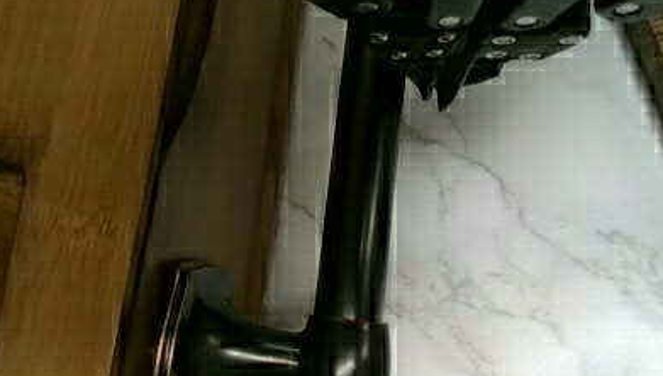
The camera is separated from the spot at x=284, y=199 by 0.246 meters.
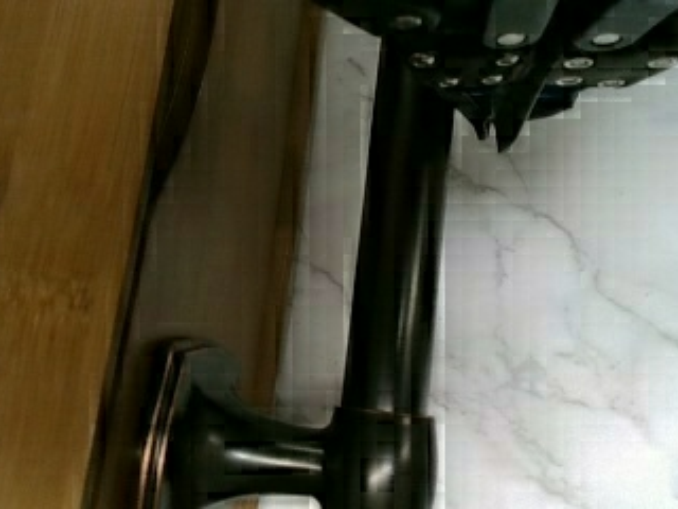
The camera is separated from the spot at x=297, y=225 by 0.247 meters.
